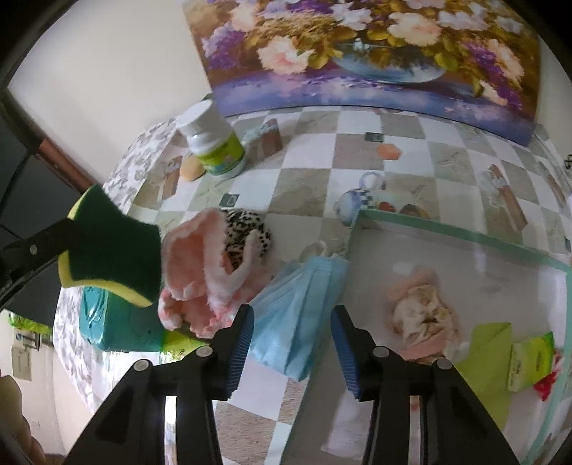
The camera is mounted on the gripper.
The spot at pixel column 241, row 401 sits 16.5 centimetres from the camera.
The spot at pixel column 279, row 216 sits 23.1 centimetres from the camera.
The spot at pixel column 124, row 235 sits 12.3 centimetres from the camera.
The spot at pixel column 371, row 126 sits 25.1 centimetres from the camera.
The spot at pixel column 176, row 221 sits 27.1 centimetres from the camera.
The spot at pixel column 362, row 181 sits 22.0 centimetres from the camera.
